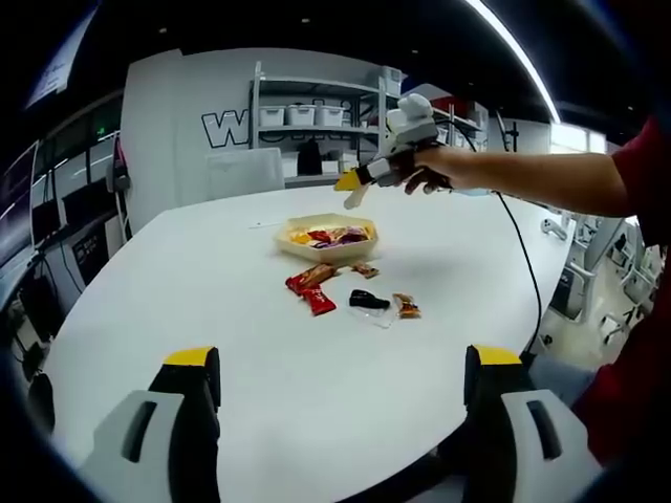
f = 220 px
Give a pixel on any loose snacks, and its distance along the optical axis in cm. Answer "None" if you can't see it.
[315, 283], 30.5 cm
